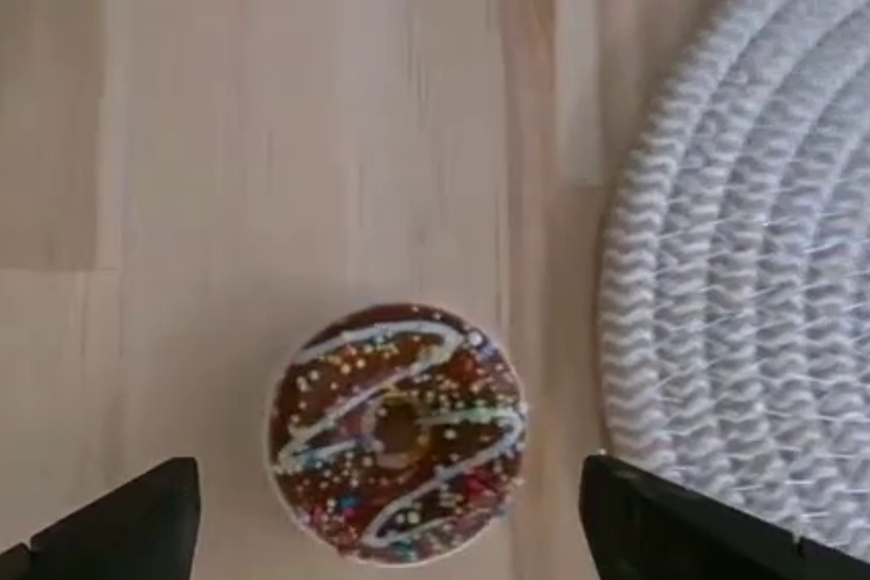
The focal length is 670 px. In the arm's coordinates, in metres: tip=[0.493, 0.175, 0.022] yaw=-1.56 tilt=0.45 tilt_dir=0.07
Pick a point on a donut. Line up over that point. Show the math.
Donut: pixel (396, 427)
Where the gripper would land: (400, 480)
Offset right in the image ≈ -0.001 m
Offset up in the image ≈ 0.009 m
Image right, in the arm's axes = (cos(yaw), sin(yaw)) = (cos(-1.56), sin(-1.56)) = (0.011, -1.000)
Image up, in the arm's axes = (-sin(yaw), cos(yaw)) = (1.000, 0.011)
Move = offset right · image right + offset up · image up = -0.001 · (0.011, -1.000) + 0.009 · (1.000, 0.011) = (0.009, 0.001) m
New position = tip + move = (0.493, 0.175) + (0.009, 0.001) = (0.502, 0.176) m
Length of the move = √(0.009² + 0.001²) = 0.009 m
Lined up to begin with (within 0.02 m)? 0.009 < 0.02, so yes
